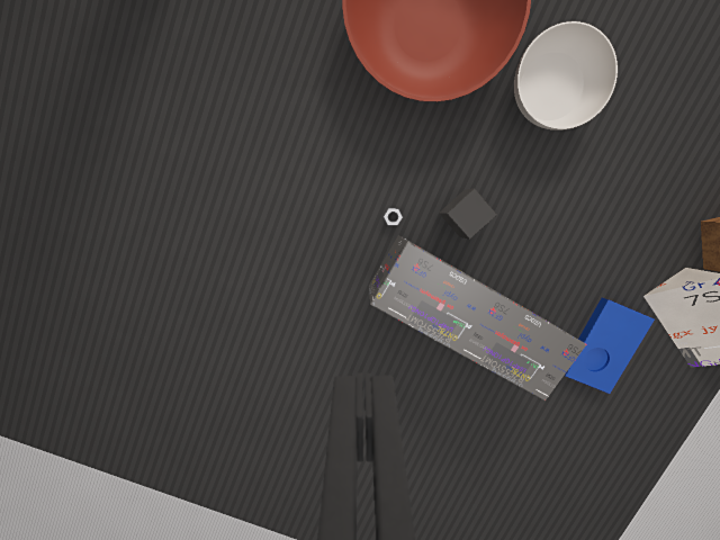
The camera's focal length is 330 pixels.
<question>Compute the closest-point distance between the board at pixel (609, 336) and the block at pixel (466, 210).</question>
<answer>0.16 m.</answer>
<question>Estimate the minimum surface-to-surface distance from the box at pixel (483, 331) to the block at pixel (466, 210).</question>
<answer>0.03 m.</answer>
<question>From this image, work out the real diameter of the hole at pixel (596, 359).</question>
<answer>0.03 m.</answer>
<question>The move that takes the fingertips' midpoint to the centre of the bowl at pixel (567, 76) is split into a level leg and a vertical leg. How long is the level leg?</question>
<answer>0.24 m.</answer>
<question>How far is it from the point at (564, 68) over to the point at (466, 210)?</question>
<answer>0.16 m.</answer>
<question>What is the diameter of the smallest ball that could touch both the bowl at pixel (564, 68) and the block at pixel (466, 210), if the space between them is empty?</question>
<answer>0.08 m.</answer>
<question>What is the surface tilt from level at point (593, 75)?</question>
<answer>50°.</answer>
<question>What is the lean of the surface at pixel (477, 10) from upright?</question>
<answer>62°.</answer>
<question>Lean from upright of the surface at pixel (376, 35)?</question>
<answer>57°.</answer>
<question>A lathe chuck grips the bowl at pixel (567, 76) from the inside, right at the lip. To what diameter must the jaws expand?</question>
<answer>0.08 m.</answer>
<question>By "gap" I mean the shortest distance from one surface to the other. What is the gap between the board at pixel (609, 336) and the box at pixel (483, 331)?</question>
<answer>0.05 m.</answer>
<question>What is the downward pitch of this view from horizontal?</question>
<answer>80°.</answer>
